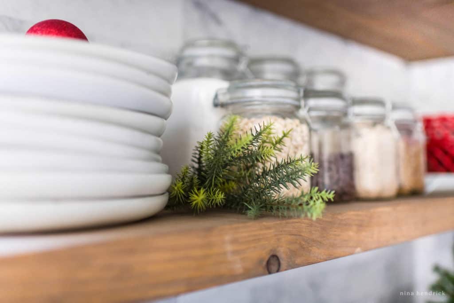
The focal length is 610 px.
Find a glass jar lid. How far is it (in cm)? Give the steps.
Pixel: (259, 92)
Opposite edges: (215, 95), (300, 92)
Apparent span = √((300 − 215)² + (95 − 92)²) = 85 px
Actual span ≈ 10.7 cm
Distance from the camera = focal length × actual span / apparent span = 610 × 10.7 / 85 = 76.8 cm
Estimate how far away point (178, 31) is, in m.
0.963
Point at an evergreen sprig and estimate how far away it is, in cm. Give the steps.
Pixel: (247, 175)
Opposite edges: (182, 169), (333, 192)
Apparent span = √((333 − 182)² + (192 − 169)²) = 153 px
Actual span ≈ 17.7 cm
Distance from the camera = focal length × actual span / apparent span = 610 × 17.7 / 153 = 70.6 cm
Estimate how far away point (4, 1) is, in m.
0.771
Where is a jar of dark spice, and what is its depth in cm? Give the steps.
Pixel: (331, 142)
Opposite edges: (322, 90), (341, 200)
Apparent span = √((341 − 322)² + (200 − 90)²) = 112 px
Actual span ≈ 16.3 cm
Distance from the camera = focal length × actual span / apparent span = 610 × 16.3 / 112 = 88.8 cm
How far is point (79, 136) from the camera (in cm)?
57.8
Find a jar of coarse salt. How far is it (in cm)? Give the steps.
Pixel: (197, 95)
Opposite edges: (169, 171), (221, 40)
Apparent span = √((221 − 169)² + (171 − 40)²) = 141 px
Actual span ≈ 18.9 cm
Distance from the camera = focal length × actual span / apparent span = 610 × 18.9 / 141 = 81.8 cm
